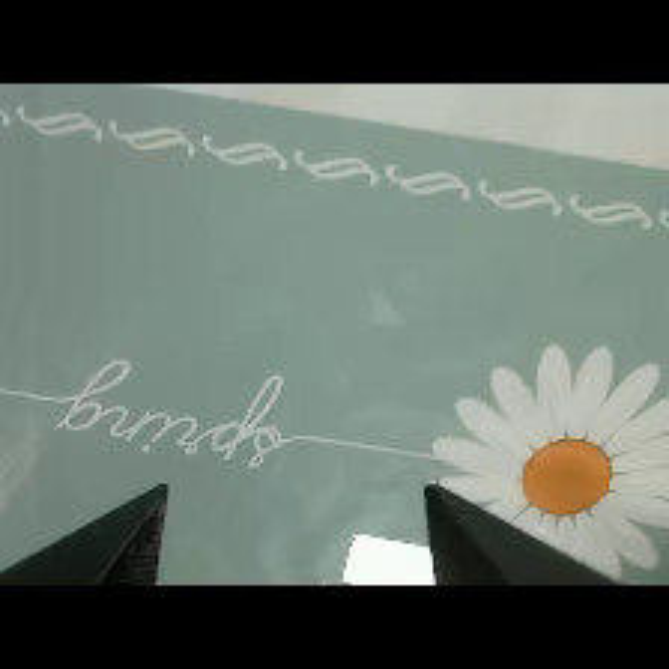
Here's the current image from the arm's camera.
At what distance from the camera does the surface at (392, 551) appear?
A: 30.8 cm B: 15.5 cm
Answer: A: 30.8 cm
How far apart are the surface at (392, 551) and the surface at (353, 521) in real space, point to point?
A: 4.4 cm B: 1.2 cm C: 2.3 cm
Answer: C: 2.3 cm
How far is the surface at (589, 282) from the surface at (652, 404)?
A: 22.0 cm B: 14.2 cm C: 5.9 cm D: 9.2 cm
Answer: C: 5.9 cm
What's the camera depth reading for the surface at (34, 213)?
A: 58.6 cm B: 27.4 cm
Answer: B: 27.4 cm
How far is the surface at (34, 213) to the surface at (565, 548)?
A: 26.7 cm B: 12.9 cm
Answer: A: 26.7 cm
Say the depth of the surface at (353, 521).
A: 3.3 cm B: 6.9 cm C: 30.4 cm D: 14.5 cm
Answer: C: 30.4 cm
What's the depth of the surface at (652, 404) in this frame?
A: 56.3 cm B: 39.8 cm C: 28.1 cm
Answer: C: 28.1 cm
